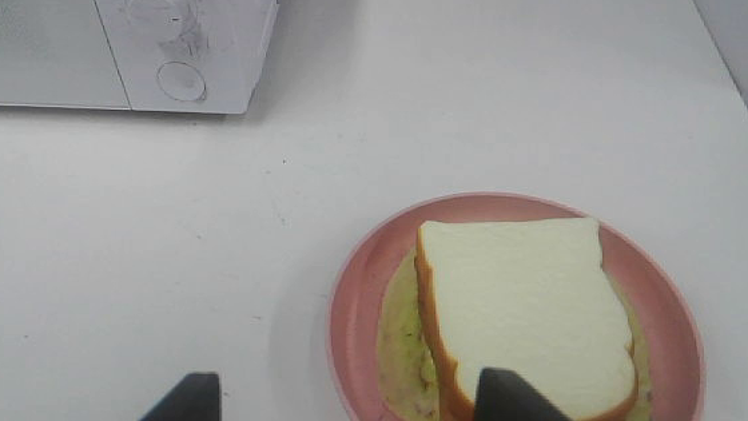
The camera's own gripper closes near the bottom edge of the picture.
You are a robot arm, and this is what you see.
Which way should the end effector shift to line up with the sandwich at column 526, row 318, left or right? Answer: It's right for the sandwich at column 526, row 318.
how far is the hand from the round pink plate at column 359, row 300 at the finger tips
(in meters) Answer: 0.294m away.
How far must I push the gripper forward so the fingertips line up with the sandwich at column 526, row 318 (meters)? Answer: The sandwich at column 526, row 318: 0.213m.
